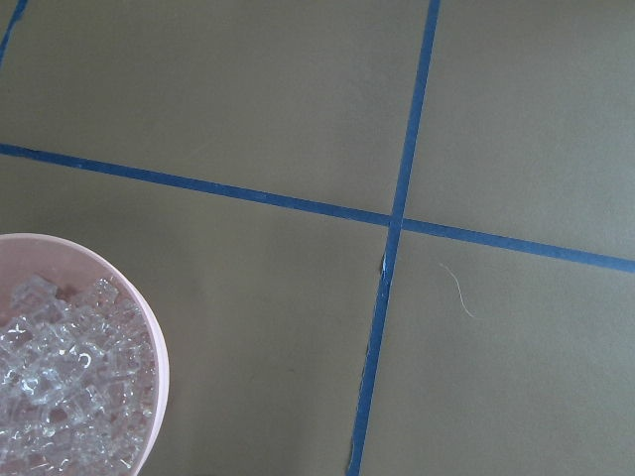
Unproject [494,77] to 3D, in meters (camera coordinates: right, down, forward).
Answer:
(0.164, -0.148, 0.427)

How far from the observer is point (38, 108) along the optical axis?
1.408 ft

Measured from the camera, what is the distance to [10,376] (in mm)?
331

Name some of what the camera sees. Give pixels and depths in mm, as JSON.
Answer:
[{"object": "ice", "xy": [60, 397], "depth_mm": 329}]

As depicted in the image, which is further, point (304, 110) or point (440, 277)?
point (304, 110)

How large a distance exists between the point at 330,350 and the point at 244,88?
0.823 ft

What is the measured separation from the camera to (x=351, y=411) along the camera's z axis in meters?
0.368

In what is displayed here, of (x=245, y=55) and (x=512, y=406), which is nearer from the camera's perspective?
(x=512, y=406)

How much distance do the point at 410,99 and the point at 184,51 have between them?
22.0 centimetres

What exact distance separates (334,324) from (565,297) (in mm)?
194

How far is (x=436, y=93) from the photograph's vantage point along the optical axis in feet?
1.393

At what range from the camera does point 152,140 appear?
420 millimetres

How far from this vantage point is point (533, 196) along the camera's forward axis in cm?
40.2

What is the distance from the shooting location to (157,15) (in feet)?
1.469

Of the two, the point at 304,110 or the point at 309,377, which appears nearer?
the point at 309,377

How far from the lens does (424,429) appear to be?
14.34 inches

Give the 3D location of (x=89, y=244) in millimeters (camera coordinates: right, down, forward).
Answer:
(-200, 7, 401)

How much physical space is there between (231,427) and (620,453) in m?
0.307
